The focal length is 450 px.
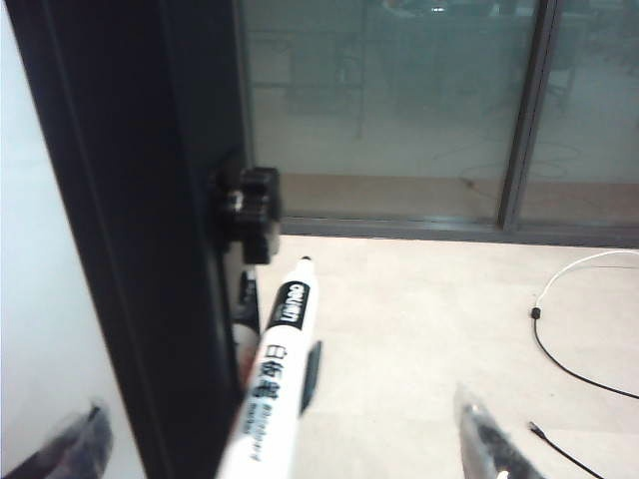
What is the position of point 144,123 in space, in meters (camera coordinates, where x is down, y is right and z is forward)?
(-0.020, -0.031, 0.078)

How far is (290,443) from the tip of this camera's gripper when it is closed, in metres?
0.01

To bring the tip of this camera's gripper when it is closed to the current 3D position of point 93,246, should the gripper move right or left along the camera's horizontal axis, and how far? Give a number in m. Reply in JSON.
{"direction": "left", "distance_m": 0.041}

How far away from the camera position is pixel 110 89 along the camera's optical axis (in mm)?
75

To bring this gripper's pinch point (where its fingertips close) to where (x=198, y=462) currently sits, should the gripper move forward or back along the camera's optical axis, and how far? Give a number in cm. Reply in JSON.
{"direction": "forward", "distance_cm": 2.7}

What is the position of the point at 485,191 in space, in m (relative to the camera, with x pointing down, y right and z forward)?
(-0.187, 0.637, 1.806)

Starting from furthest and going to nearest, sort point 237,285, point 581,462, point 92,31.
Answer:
1. point 581,462
2. point 237,285
3. point 92,31

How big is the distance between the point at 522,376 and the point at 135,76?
136.7cm

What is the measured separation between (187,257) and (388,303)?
4.862ft

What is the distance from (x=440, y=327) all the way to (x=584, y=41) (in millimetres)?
1070

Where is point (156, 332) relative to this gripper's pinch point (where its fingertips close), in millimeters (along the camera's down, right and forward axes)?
(-16, -29, 5)

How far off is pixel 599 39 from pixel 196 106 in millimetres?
1826

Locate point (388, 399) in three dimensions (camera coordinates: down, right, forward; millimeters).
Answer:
(417, 164, 1173)

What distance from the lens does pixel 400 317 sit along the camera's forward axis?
1.47 meters

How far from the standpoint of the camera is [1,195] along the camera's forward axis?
0.333ft

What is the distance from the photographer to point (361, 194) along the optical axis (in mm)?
1839

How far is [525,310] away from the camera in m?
1.51

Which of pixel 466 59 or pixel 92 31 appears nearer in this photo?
pixel 92 31

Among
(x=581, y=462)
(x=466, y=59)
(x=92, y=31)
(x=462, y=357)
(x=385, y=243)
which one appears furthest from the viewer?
(x=385, y=243)

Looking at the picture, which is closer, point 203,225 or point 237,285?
point 203,225

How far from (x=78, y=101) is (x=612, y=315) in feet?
5.76

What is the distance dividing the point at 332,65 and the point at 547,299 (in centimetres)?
110.4

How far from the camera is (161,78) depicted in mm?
74

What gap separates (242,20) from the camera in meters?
1.55

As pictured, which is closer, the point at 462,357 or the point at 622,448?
the point at 622,448

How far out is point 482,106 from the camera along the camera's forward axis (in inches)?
64.80

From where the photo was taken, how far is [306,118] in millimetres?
1700
